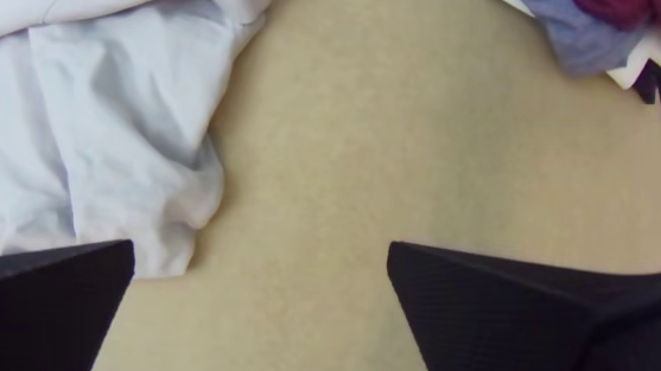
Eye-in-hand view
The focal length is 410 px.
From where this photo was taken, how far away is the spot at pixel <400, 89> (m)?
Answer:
0.268 m from the camera.
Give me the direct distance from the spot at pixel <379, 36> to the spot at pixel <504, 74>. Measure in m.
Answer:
Around 0.100 m.
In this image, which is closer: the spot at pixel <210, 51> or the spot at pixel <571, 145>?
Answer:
Closer: the spot at pixel <210, 51>
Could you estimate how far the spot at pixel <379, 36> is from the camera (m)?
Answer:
About 0.270 m from the camera.
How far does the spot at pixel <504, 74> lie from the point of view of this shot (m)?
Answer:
Estimated at 0.278 m.
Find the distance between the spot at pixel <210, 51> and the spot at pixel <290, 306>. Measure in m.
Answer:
Close to 0.168 m.
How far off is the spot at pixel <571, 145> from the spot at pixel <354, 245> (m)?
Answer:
Best guess: 0.188 m.
